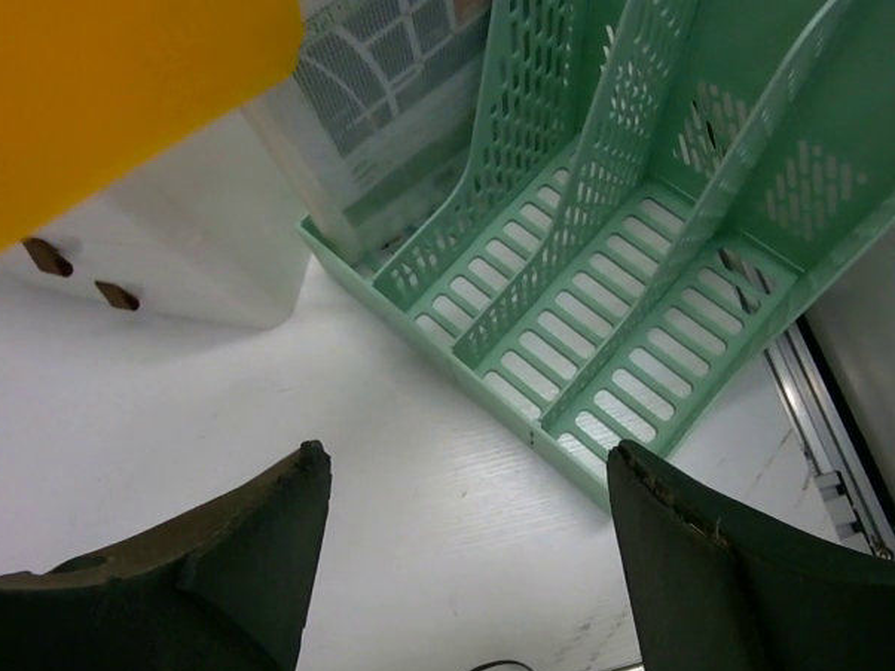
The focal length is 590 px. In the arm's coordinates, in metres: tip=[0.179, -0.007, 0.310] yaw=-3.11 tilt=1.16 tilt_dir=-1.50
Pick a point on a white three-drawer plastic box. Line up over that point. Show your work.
White three-drawer plastic box: pixel (214, 238)
Going straight down, the gripper lands at: (513, 518)
Gap right in the image ≈ -0.187 m
Gap up in the image ≈ 0.175 m
Image right, in the arm's axes = (cos(yaw), sin(yaw)) = (cos(-3.11), sin(-3.11)) = (-1.000, -0.032)
Image up, in the arm's axes = (-sin(yaw), cos(yaw)) = (0.032, -1.000)
Move = gap right × image right + gap up × image up = -0.187 × (-1.000, -0.032) + 0.175 × (0.032, -1.000) = (0.193, -0.169) m
Goal = tip + move = (0.179, -0.007) + (0.193, -0.169) = (0.372, -0.176) m
Length of the move = √(0.193² + (-0.169)²) = 0.257 m
Lined up before the move (within 0.02 m)? 0.257 ≥ 0.02, so no
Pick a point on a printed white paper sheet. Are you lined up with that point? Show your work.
Printed white paper sheet: pixel (385, 90)
Going straight down, the gripper lands at: (513, 518)
Gap right in the image ≈ -0.058 m
Gap up in the image ≈ 0.229 m
Image right, in the arm's axes = (cos(yaw), sin(yaw)) = (cos(-3.11), sin(-3.11)) = (-1.000, -0.032)
Image up, in the arm's axes = (-sin(yaw), cos(yaw)) = (0.032, -1.000)
Move = gap right × image right + gap up × image up = -0.058 × (-1.000, -0.032) + 0.229 × (0.032, -1.000) = (0.065, -0.227) m
Goal = tip + move = (0.179, -0.007) + (0.065, -0.227) = (0.244, -0.234) m
Length of the move = √(0.065² + (-0.227)²) = 0.236 m
Lined up (within 0.02 m)? 0.236 ≥ 0.02, so no
